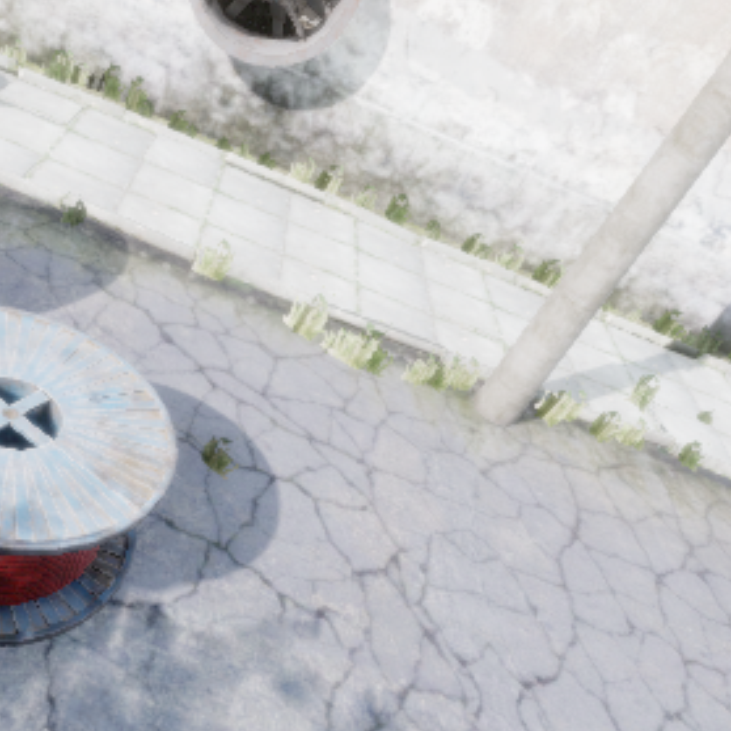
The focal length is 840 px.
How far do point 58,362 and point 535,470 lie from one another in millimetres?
5234

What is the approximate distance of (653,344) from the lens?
525 inches

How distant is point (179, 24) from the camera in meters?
11.2

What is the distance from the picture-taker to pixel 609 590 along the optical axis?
25.5 ft

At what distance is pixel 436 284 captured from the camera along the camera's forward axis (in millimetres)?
11468

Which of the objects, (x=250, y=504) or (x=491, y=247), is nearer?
(x=250, y=504)

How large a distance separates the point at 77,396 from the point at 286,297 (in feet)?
14.3

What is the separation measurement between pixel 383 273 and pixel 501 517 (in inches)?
163

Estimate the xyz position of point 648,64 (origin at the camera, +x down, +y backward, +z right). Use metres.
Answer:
(-3.89, -11.85, 3.52)

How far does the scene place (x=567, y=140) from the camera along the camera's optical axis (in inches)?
486

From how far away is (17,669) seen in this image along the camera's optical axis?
440cm

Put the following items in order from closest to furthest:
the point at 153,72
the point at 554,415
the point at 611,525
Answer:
the point at 611,525, the point at 554,415, the point at 153,72

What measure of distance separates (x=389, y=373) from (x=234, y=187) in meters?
3.74

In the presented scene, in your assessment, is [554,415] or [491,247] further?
[491,247]

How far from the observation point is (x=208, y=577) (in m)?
5.62

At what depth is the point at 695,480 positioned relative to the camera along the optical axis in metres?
10.3

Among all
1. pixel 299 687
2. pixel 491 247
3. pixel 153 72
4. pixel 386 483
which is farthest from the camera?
pixel 491 247

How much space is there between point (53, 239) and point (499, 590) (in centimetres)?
528

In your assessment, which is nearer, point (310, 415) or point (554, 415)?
point (310, 415)

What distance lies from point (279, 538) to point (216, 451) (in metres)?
0.92

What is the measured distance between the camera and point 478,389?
9655mm

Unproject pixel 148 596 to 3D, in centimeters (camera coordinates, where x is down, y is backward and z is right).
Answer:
(150, -525, -143)

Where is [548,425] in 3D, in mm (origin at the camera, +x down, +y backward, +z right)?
(681, -9737, 1916)
